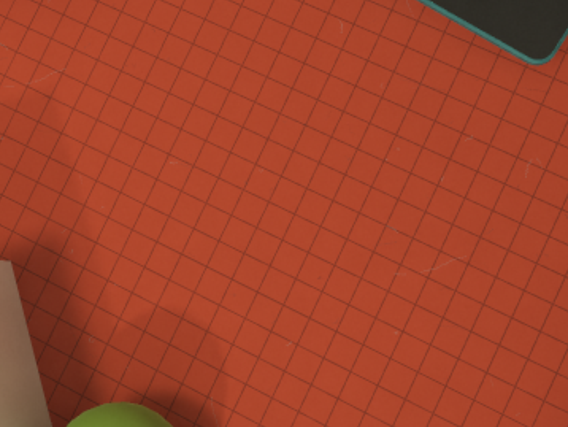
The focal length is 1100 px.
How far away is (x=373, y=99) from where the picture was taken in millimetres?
631

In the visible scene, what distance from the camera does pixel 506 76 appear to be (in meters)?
0.625

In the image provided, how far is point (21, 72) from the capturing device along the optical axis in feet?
2.138

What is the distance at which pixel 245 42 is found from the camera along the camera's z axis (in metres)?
0.640

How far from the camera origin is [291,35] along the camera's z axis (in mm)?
638

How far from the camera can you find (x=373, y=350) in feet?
2.036

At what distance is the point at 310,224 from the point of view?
24.76 inches

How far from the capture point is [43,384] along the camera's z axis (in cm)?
63.6
